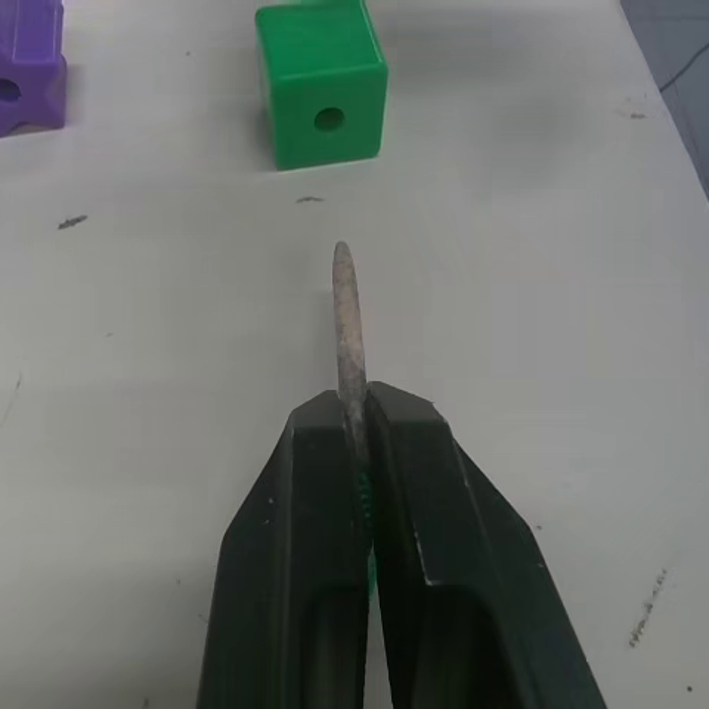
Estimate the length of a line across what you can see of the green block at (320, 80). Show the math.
True size: about 2.9 cm
Edge pixels: (267, 88), (387, 71)
Apparent size = sqrt((387 - 267)^2 + (88 - 71)^2) = 121 px
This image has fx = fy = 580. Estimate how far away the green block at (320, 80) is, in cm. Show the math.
Depth = focal length * true size / apparent size = 580 * 2.9 / 121 = 13.9 cm
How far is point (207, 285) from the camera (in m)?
0.14
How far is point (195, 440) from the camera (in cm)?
11.8
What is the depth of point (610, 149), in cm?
15.7
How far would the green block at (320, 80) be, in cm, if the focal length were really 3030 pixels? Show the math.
Depth = focal length * true size / apparent size = 3030 * 2.9 / 121 = 72.6 cm
